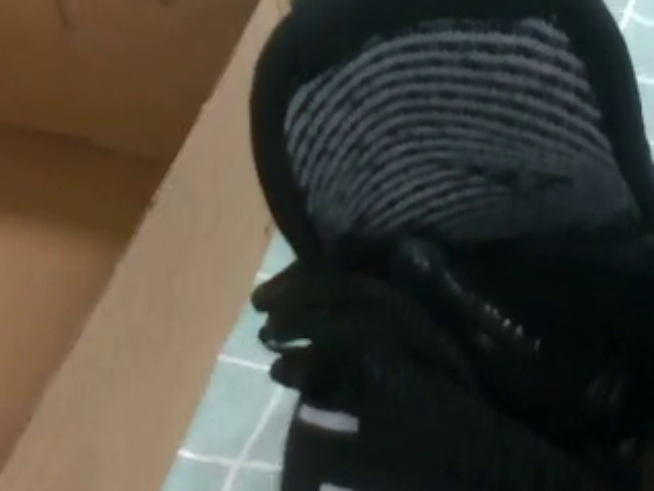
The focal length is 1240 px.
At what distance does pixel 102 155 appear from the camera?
1.898 feet

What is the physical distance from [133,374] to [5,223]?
7.25 inches

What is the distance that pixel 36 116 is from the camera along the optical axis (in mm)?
584

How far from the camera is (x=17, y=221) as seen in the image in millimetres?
548

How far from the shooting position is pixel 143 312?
387 mm

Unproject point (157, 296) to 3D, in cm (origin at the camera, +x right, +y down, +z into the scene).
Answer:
(-5.4, 1.6, 39.7)

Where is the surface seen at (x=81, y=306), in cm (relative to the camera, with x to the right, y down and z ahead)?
(-10.2, 2.5, 51.3)

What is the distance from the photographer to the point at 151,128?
56.6cm

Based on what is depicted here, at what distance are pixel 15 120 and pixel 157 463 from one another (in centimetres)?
22.1

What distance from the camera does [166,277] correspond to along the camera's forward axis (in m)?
0.40

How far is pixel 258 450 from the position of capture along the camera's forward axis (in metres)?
0.46

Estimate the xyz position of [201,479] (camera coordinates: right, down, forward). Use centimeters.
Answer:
(-4.6, 8.6, 45.6)

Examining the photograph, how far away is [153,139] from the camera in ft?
1.87

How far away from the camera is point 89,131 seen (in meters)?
0.58
